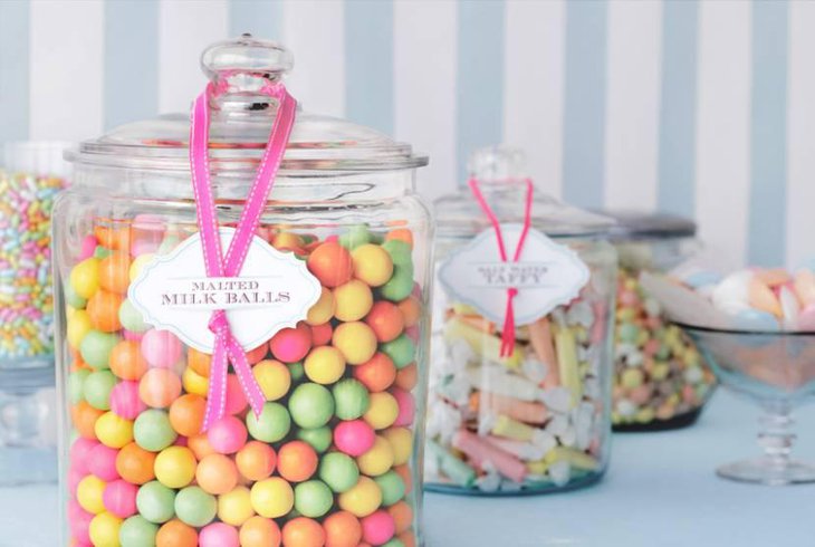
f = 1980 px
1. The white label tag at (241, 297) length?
0.089 meters
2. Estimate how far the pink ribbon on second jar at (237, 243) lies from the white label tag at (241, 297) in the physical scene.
0.025 meters
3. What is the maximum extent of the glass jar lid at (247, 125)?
0.173 meters
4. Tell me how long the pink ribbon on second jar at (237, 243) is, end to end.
0.156 meters
